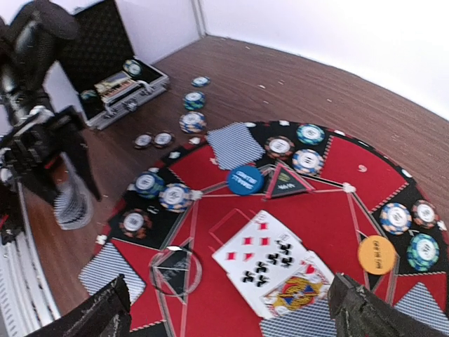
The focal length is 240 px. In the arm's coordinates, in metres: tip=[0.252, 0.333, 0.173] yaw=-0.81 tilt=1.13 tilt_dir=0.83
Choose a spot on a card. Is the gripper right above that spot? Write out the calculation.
Card: at (307, 286)
Spot straight below the gripper: (253, 318)
Error right in the image ≈ 0.059 m
Error up in the image ≈ 0.029 m
Image right, in the arm's axes = (cos(yaw), sin(yaw)) = (cos(-0.81), sin(-0.81)) = (0.689, -0.724)
Image up, in the arm's axes = (-sin(yaw), cos(yaw)) = (0.724, 0.689)
Move = error right × image right + error up × image up = 0.059 × (0.689, -0.724) + 0.029 × (0.724, 0.689) = (0.062, -0.023) m
Target = tip + move = (0.252, 0.333) + (0.062, -0.023) = (0.314, 0.310) m
Length of the move = √(0.062² + (-0.023)²) = 0.066 m
Lined up (within 0.02 m)? 0.066 ≥ 0.02, so no
